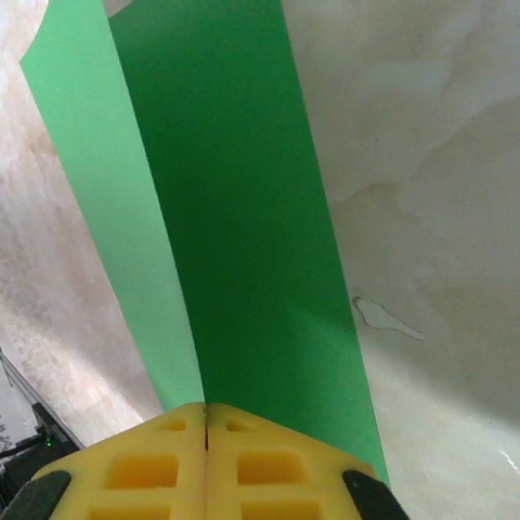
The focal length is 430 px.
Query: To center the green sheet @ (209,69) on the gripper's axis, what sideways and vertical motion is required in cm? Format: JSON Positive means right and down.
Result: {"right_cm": 0.1, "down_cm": -7.0}
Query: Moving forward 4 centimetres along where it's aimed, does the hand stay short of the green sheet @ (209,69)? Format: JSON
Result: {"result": false}
